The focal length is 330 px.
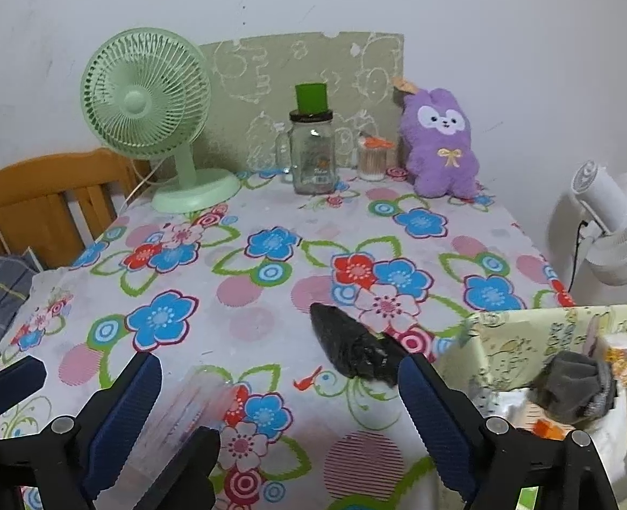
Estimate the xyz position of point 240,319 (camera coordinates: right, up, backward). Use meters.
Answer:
(-0.074, -0.066, -0.327)

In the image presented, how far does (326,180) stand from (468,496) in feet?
1.707

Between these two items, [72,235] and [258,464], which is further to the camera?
[72,235]

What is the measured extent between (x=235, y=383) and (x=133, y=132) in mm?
389

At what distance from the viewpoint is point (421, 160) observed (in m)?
0.534

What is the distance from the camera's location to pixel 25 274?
68.8cm

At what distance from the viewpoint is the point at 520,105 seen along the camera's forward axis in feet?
1.863

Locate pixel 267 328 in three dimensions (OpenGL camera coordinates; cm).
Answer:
(-4.4, -7.1, -31.5)

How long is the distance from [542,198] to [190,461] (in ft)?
2.916

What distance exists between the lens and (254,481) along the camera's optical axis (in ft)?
0.624

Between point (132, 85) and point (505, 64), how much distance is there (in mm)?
693

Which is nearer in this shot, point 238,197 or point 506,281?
point 506,281

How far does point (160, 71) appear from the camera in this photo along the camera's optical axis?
37.0 centimetres

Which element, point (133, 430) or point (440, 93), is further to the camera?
point (440, 93)

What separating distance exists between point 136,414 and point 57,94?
849mm

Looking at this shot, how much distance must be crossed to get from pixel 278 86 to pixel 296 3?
178 millimetres

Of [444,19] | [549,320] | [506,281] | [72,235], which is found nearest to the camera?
[549,320]

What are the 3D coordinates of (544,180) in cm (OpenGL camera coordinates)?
(57.3, 18.5, -65.6)

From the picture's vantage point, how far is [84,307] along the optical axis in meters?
0.342

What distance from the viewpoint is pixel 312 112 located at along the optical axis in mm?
494

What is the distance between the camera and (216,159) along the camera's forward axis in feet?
2.216

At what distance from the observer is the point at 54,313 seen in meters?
0.330

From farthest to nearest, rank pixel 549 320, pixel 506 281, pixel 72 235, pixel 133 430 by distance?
pixel 72 235 > pixel 506 281 > pixel 549 320 > pixel 133 430
